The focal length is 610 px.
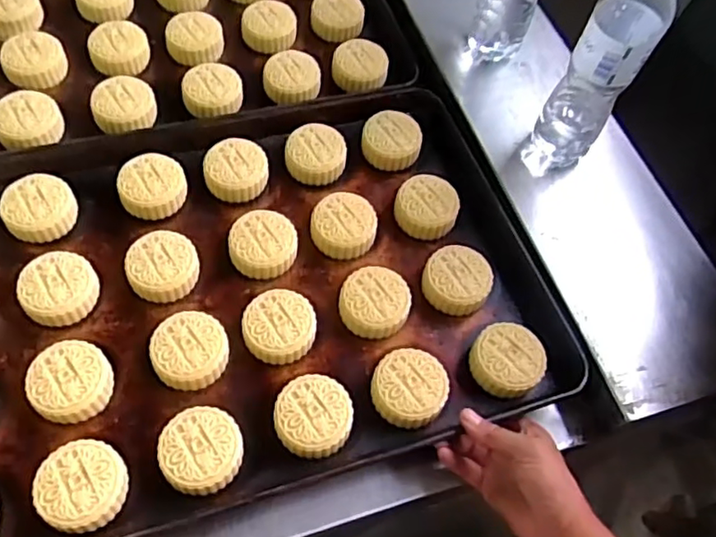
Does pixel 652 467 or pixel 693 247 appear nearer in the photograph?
pixel 693 247

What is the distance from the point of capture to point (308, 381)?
52.6 centimetres

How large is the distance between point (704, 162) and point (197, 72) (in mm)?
998

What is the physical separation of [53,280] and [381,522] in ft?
3.11

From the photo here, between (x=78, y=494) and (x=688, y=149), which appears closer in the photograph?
(x=78, y=494)

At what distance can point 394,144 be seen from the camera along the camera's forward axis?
0.68m

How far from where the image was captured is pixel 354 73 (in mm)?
728

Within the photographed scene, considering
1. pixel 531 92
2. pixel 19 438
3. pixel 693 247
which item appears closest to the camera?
pixel 19 438

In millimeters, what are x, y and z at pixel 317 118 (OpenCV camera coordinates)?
(-46, -169, 699)

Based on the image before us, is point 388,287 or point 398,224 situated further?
point 398,224

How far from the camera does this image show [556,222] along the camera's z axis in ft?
3.87

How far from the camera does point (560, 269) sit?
116.3 cm

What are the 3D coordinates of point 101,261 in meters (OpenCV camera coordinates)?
(-0.249, -0.007, 0.593)

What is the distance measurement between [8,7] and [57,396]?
1.612 ft

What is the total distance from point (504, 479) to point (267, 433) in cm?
20.4

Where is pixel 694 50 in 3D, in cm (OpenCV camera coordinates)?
(66.4, -43.0, 124.0)

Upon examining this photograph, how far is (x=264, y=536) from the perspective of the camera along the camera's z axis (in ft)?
1.69

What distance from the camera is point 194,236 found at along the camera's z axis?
0.63m

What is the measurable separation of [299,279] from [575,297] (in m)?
0.61

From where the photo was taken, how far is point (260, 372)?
0.56 meters

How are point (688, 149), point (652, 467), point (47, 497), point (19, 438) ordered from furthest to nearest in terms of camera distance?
point (688, 149) > point (652, 467) > point (19, 438) > point (47, 497)

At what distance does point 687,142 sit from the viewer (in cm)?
126.6

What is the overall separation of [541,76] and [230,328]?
0.47 metres
